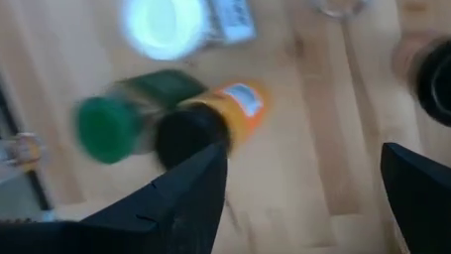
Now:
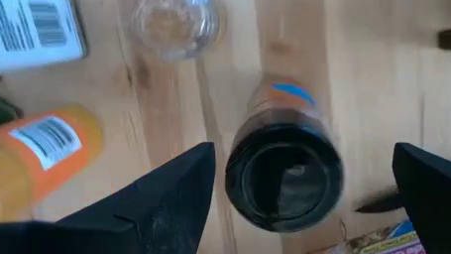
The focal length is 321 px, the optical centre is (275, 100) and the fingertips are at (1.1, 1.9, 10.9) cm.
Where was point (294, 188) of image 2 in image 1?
out of view
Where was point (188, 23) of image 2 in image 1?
out of view
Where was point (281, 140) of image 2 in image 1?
out of view
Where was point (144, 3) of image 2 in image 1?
out of view
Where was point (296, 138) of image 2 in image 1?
out of view
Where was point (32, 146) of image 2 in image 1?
[237, 100]
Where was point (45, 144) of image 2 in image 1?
[244, 99]
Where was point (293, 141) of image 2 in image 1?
out of view
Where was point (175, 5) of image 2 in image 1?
out of view
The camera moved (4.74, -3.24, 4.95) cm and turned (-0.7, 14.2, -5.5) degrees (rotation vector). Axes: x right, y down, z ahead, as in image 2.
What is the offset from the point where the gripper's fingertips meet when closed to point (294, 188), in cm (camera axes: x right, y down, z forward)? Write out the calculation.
Same point in image 1: out of view, so can't triangulate
Depth by eye ≈ 11.6 cm
Right of the camera = (x - centre x) × depth / focal length = (294 - 275) × 11.6 / 321 = 0.7 cm
Down from the camera = (y - centre y) × depth / focal length = (188 - 100) × 11.6 / 321 = 3.2 cm
Offset = (right, down, depth) - fingertips = (0.7, 3.2, 11.6) - (1.1, 1.9, 10.9) = (-0.4, 1.3, 0.7) cm
Between the fingers? maybe
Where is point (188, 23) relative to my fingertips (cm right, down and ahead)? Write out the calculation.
Same point in image 1: out of view, so can't triangulate
Depth by eye ≈ 15.0 cm
Right of the camera = (x - centre x) × depth / focal length = (188 - 275) × 15.0 / 321 = -4.1 cm
Down from the camera = (y - centre y) × depth / focal length = (23 - 100) × 15.0 / 321 = -3.6 cm
Offset = (right, down, depth) - fingertips = (-4.1, -3.6, 15.0) - (1.1, 1.9, 10.9) = (-5.2, -5.5, 4.1) cm
Between the fingers? no
